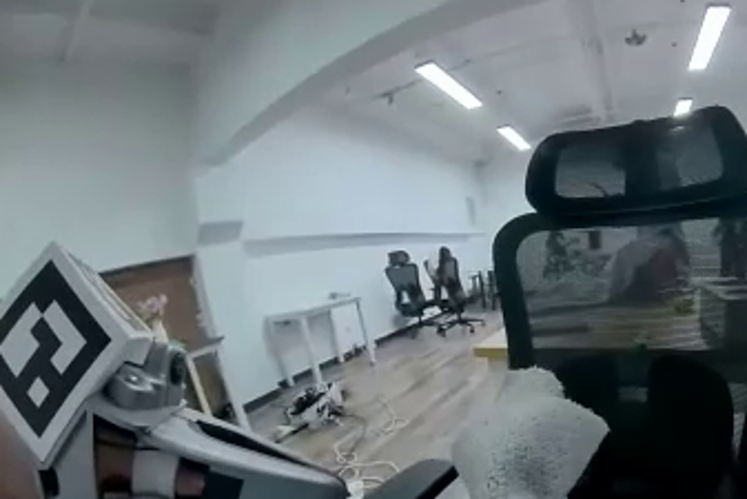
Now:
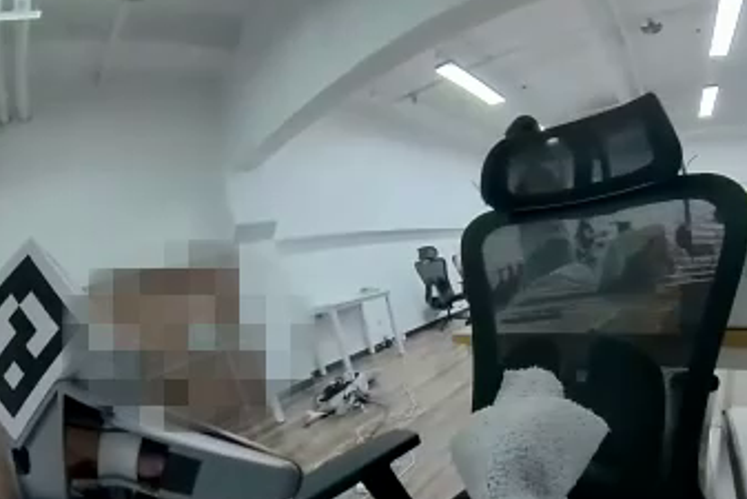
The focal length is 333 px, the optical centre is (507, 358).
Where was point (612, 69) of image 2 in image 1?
[588, 79]
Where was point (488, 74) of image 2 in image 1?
[467, 77]
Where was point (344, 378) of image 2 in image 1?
[316, 389]
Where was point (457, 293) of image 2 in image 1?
[429, 300]
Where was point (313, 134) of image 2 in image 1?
[284, 130]
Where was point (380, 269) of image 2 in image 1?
[347, 274]
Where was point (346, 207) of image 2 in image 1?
[316, 208]
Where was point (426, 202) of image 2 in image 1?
[396, 206]
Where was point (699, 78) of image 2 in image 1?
[672, 91]
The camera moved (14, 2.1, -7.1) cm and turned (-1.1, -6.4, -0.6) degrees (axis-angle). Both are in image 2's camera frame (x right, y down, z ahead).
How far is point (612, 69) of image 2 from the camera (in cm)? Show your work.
Match in image 1: (588, 79)
Lens distortion: too large to triangulate
Depth by eye ≈ 355.4 cm
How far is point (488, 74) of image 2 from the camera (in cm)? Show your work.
Match in image 1: (467, 77)
Lens distortion: too large to triangulate
Depth by eye ≈ 344.7 cm
